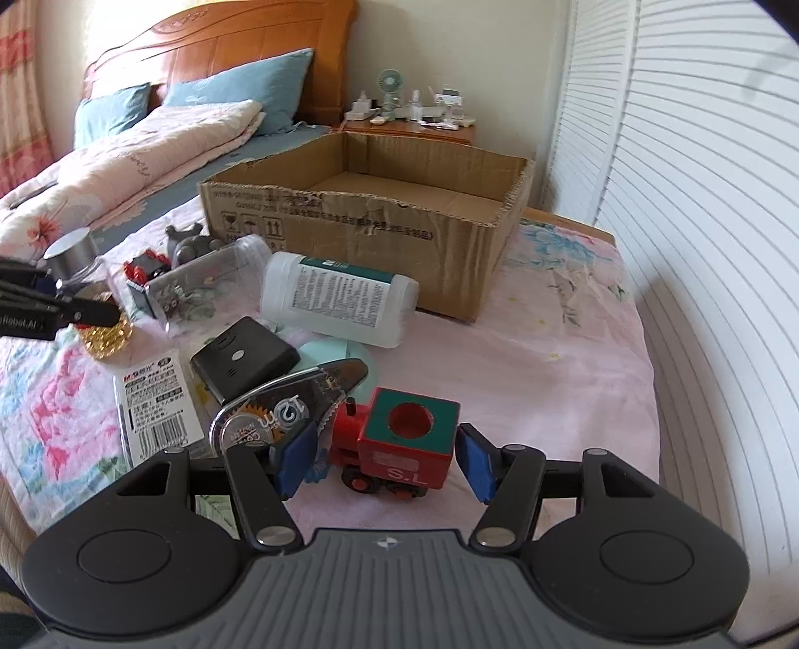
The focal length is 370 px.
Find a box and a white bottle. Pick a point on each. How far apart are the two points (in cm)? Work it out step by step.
Box: pixel (425, 210), depth ≈ 21.4 cm
White bottle: pixel (323, 296), depth ≈ 20.1 cm
Gap across the image ≈ 7.9 cm
Depth gap = 21.4 - 20.1 = 1.3 cm
Total distance = √(gap across the image² + depth gap²) = √(7.9² + 1.3²) = 8.0 cm
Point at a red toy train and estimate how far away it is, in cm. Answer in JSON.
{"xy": [395, 442], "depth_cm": 12.2}
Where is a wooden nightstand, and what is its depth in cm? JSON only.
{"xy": [400, 127], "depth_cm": 111.8}
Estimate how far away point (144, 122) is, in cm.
97.0
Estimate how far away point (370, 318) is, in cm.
19.7
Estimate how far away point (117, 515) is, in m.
0.052
